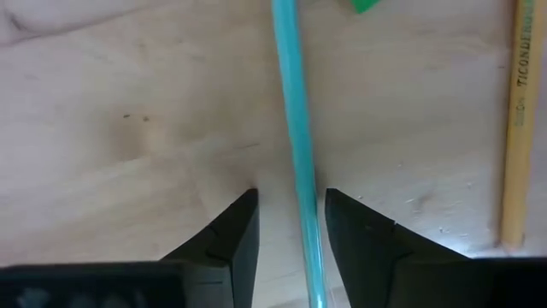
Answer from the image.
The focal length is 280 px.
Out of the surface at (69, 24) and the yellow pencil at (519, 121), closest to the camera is the surface at (69, 24).
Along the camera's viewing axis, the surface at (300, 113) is 3.9 in out.
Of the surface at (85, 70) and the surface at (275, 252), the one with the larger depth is the surface at (275, 252).
